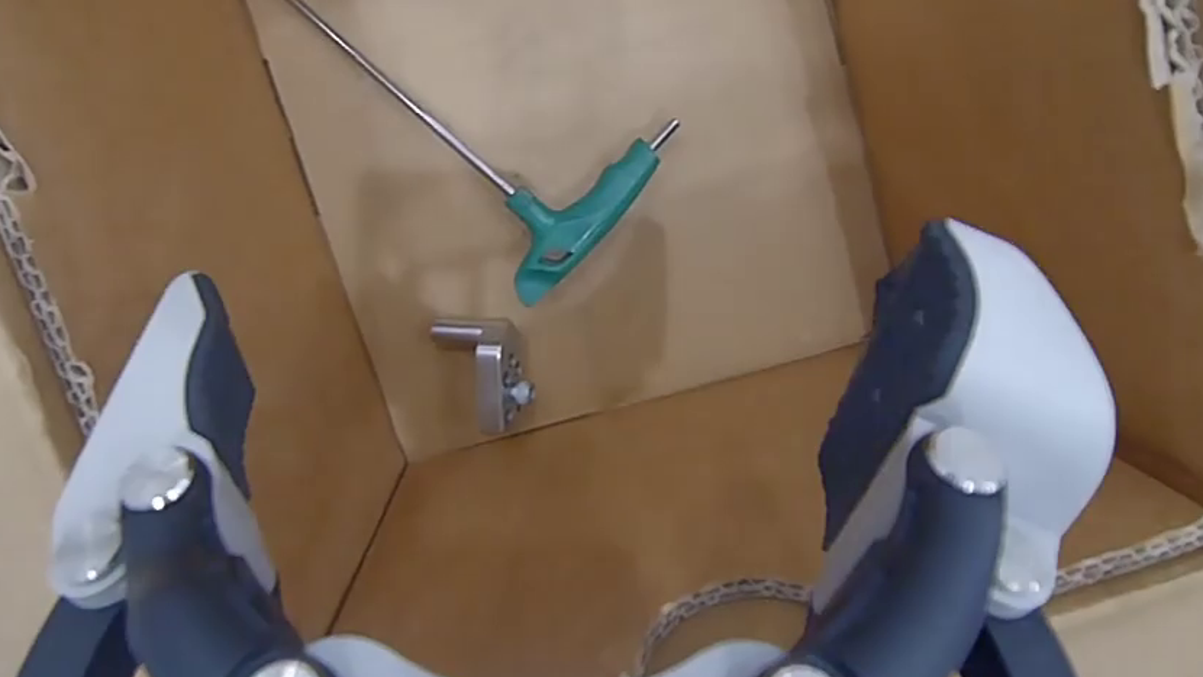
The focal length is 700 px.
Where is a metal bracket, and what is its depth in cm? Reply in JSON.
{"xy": [500, 392], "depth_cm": 26.6}
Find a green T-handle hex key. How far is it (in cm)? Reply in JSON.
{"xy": [571, 232], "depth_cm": 26.7}
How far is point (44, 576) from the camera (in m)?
0.134
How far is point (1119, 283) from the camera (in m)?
0.157
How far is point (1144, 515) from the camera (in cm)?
14.7
